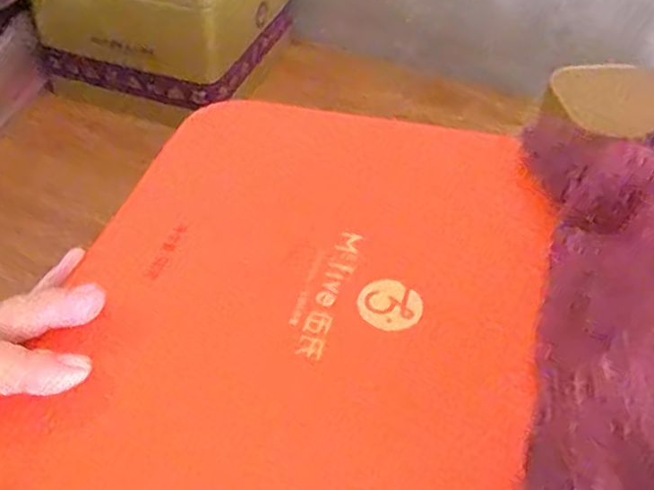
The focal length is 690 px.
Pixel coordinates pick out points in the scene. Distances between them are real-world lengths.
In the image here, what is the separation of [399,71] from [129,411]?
56.3 centimetres

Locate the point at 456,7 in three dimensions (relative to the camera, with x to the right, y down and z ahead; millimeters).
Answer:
(123, -230, 672)

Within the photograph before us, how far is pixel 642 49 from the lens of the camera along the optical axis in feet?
2.087

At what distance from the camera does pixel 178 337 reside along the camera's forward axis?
0.862 ft

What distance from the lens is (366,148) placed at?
337mm

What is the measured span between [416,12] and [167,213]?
469 mm

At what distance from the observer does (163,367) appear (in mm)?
253

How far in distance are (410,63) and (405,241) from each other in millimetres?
461

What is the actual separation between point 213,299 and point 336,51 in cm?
51.9

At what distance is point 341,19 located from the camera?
0.716 meters

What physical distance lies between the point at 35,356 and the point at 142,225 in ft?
0.263

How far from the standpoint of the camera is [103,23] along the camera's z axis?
58.1 centimetres

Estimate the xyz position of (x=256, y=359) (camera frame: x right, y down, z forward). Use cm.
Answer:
(-2.6, 4.1, 25.7)

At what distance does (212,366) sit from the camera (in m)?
0.255

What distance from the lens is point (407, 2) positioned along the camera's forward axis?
68.6cm

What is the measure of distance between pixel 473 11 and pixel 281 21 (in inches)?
7.55

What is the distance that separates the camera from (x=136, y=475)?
0.226 m

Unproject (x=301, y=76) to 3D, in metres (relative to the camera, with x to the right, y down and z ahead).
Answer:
(-0.029, -0.188, 0.758)
